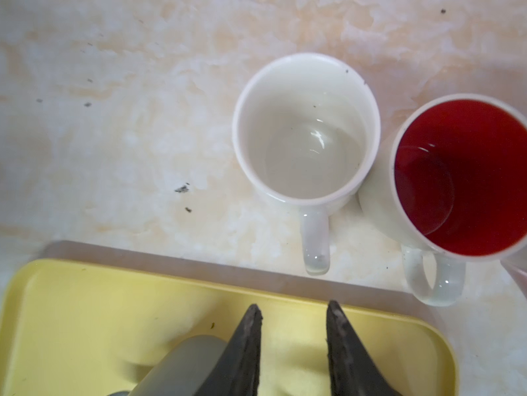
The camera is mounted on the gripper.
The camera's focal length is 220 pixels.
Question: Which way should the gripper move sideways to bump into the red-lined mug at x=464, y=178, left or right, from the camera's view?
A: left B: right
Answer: B

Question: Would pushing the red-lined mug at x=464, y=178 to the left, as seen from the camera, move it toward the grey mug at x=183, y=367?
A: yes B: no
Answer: A

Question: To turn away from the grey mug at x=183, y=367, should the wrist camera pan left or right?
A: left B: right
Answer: B

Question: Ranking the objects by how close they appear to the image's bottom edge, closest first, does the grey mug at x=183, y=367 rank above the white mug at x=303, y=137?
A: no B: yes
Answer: B

